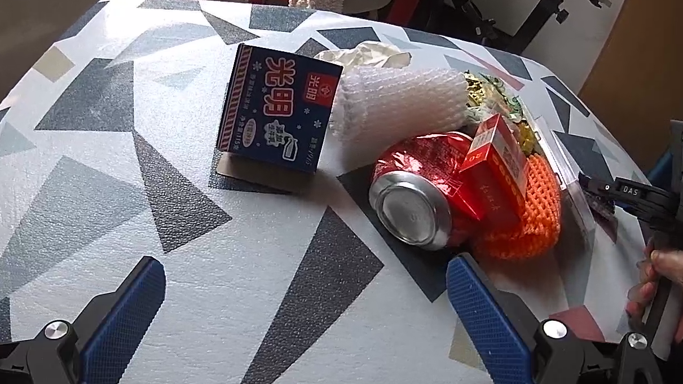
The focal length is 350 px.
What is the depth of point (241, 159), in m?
0.285
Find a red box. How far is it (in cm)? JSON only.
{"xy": [497, 172], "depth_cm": 20.8}
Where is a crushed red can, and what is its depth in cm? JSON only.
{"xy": [413, 194], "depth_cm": 21.7}
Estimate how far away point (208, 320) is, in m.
0.186
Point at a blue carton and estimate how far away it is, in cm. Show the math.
Location: (274, 115)
Edge pixels: (263, 161), (291, 53)
Span in the image = sqrt((291 - 263)^2 + (161 - 53)^2) = 112 px
True span: about 8.3 cm
Distance from the camera = focal length * true span / span in the image = 350 * 8.3 / 112 = 25.9 cm
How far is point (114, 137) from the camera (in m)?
0.278
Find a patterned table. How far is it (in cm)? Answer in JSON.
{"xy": [193, 234], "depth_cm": 22.7}
